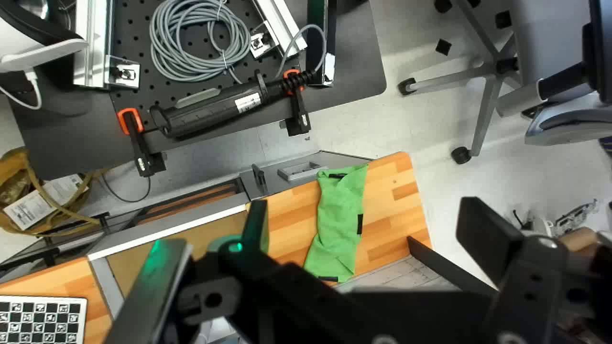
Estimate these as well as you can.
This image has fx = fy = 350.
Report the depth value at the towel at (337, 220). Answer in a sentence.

In this image, the depth of the towel at (337, 220) is roughly 774 mm.

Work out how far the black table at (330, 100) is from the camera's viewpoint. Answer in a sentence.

The range from the camera to the black table at (330, 100) is 663 mm.

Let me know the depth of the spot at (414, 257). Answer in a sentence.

The range from the camera to the spot at (414, 257) is 825 mm.

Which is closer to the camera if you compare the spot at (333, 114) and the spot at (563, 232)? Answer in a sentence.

In the comparison between the spot at (333, 114) and the spot at (563, 232), the closer to the camera is the spot at (333, 114).

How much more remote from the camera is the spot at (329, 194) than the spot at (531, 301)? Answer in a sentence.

Taking the spot at (531, 301) as the reference, the spot at (329, 194) is farther away by 678 mm.

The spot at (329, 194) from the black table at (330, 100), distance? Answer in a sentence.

From the spot at (329, 194) to the black table at (330, 100) it is 208 mm.

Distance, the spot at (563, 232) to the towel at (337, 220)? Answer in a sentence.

The segment joining the spot at (563, 232) and the towel at (337, 220) has a length of 1486 mm.

